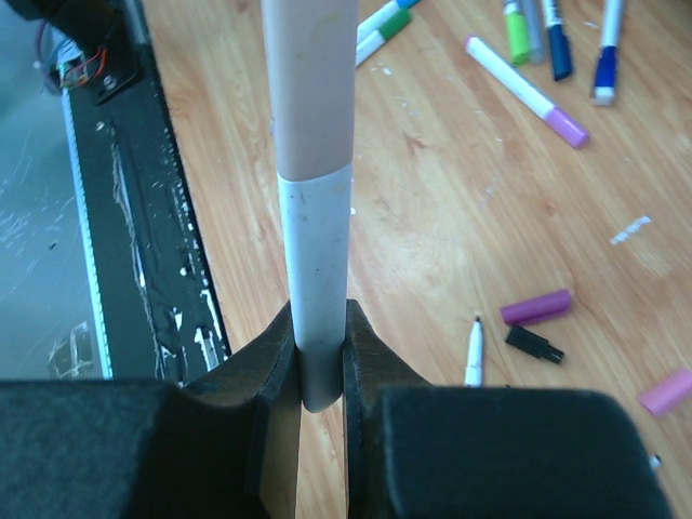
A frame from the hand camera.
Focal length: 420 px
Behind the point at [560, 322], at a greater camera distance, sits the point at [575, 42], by 40 millimeters.
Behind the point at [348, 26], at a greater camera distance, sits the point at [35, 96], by 482 millimeters.
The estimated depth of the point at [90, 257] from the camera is 424 millimeters.
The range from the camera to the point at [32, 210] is 476 millimeters.
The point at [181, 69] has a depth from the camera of 449 millimeters.
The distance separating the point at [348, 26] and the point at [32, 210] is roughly 554 millimeters.
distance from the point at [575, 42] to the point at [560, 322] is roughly 203 millimeters
